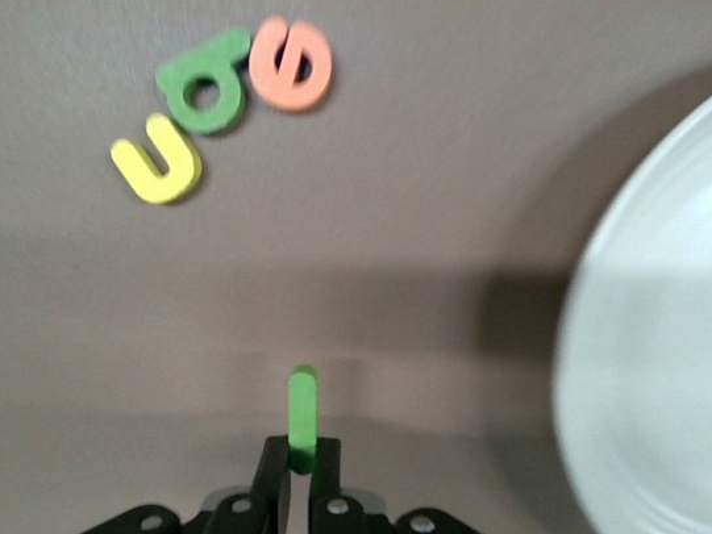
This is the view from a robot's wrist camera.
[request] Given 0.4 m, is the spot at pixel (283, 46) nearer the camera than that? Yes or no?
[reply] yes
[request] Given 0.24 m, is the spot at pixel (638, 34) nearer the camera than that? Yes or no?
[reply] yes
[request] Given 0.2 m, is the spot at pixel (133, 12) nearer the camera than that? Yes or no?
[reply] yes
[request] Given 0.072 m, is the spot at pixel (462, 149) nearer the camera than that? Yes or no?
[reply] no
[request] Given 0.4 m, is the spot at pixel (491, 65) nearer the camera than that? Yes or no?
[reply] yes
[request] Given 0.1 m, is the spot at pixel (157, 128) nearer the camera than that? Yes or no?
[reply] no
